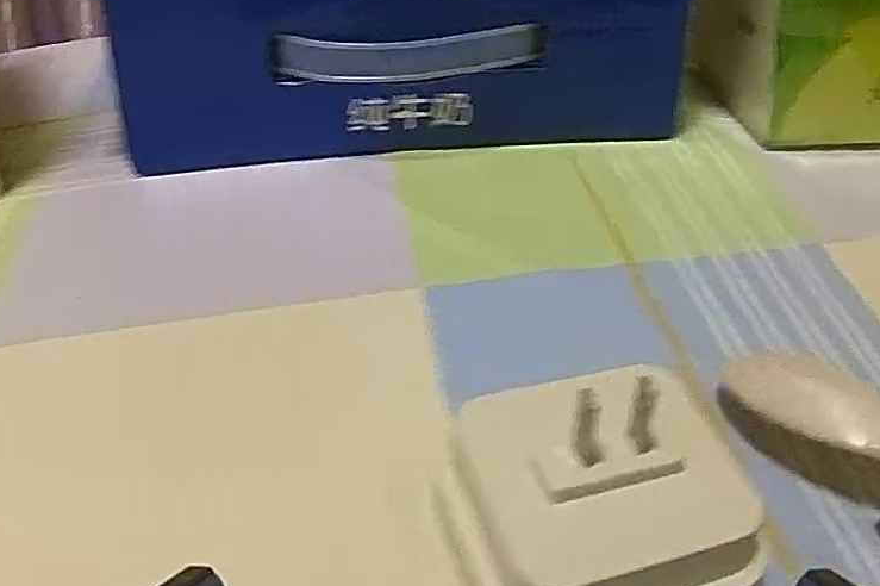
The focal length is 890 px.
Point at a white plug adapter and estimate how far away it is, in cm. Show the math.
Position in the image: (601, 523)
Edge pixels: (458, 560), (739, 467)
Size in the image = sqrt((739 - 458)^2 + (560 - 467)^2) = 296 px
True size: about 6.2 cm
Distance = focal length * true size / size in the image = 890 * 6.2 / 296 = 18.6 cm
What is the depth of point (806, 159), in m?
0.36
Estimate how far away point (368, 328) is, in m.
0.26
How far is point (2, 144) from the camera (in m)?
0.34
